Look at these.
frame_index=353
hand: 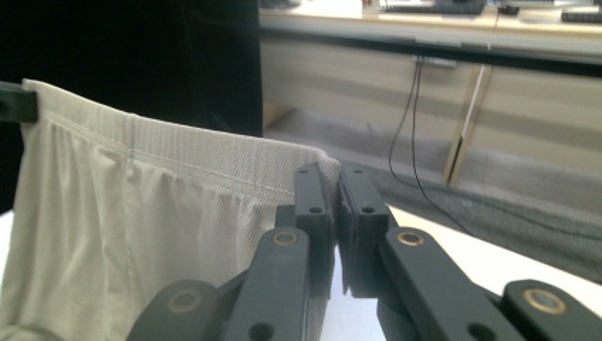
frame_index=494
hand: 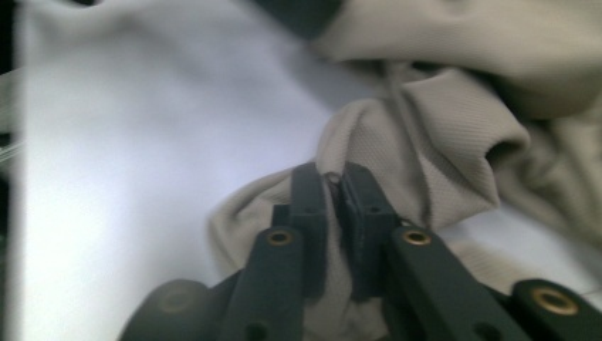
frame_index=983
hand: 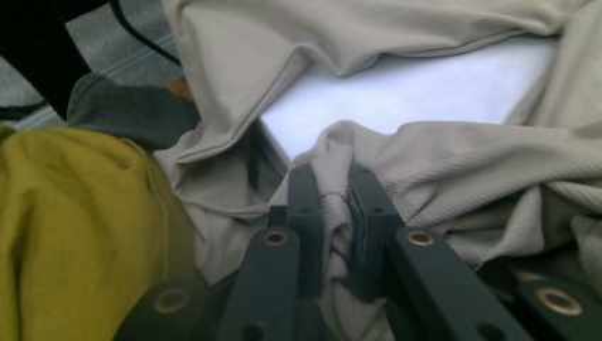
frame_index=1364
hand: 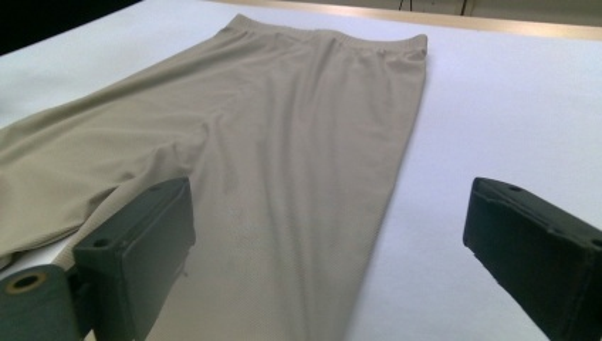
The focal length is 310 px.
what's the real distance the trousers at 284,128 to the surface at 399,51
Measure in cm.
17.7 centimetres
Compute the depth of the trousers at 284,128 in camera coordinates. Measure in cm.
26.0 centimetres
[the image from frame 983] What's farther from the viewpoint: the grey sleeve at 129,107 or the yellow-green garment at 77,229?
the grey sleeve
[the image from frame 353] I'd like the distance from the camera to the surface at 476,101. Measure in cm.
126.0 centimetres
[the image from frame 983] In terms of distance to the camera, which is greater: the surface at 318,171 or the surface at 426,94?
the surface at 426,94
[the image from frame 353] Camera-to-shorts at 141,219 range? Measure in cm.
17.2 centimetres
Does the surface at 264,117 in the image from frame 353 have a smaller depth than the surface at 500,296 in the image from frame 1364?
no
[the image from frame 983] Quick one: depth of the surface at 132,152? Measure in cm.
21.0 centimetres
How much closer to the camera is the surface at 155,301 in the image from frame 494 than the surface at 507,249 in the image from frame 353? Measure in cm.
115.0 centimetres
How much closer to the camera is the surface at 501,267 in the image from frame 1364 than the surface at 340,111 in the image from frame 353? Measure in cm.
150.1 centimetres
